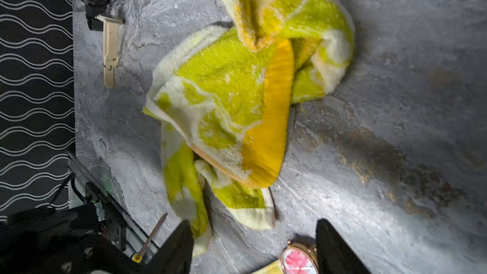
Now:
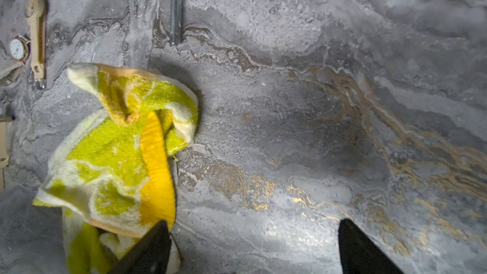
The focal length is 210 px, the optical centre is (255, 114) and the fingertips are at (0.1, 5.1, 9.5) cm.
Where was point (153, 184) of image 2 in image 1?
[263, 129]
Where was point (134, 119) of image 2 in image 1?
[265, 45]
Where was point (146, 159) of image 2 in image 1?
[266, 99]
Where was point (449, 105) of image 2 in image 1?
out of view
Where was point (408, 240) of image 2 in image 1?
out of view
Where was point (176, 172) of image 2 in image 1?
[292, 124]
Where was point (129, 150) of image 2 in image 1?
[244, 83]
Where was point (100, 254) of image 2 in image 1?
[194, 179]
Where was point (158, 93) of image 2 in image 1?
[311, 12]
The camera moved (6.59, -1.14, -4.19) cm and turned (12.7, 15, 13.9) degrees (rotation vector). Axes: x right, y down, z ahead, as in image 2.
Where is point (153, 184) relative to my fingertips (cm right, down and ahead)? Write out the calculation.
Match in image 1: (263, 129)
Lens distortion: small
Corrected for the turn = (263, 129) rotated by (-12.7, -15, -13.9) degrees = (216, 182)
Disparity in x = 216 - 153 = 63 px
Pixels from centre = 216 - 255 = -39 px
Depth = (focal length * move right - pixels from centre * move ahead) / disparity = (210 * 6.59 - (-39) * (-4.19)) / 63 = (1383.9 - 163.41) / 63 = 1220.49 / 63 = 19.4 cm
Right of the camera ~ -9.4 cm
Down from the camera ~ 6.1 cm
Offset = (right, down, depth) - fingertips = (-9.4, 6.1, 19.4) - (0.1, 5.1, 9.5) = (-9.5, 1.0, 9.9) cm
Between the fingers? no
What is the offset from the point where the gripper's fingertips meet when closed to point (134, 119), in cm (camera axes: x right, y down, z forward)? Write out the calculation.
Match in image 1: (265, 45)
Lens distortion: small
Corrected for the turn = (265, 45) rotated by (-12.7, -15, -13.9) degrees = (199, 99)
Disparity in x = 199 - 134 = 65 px
Pixels from centre = 199 - 255 = -56 px
Depth = (focal length * move right - pixels from centre * move ahead) / disparity = (210 * 6.59 - (-56) * (-4.19)) / 65 = (1383.9 - 234.64) / 65 = 1149.26 / 65 = 17.7 cm
Right of the camera = (x - centre x) * depth / focal length = (134 - 255) * 17.7 / 210 = -10.2 cm
Down from the camera = (y - centre y) * depth / focal length = (119 - 114) * 17.7 / 210 = 0.4 cm
Offset = (right, down, depth) - fingertips = (-10.2, 0.4, 17.7) - (0.1, 5.1, 9.5) = (-10.3, -4.7, 8.2) cm
Between the fingers? no
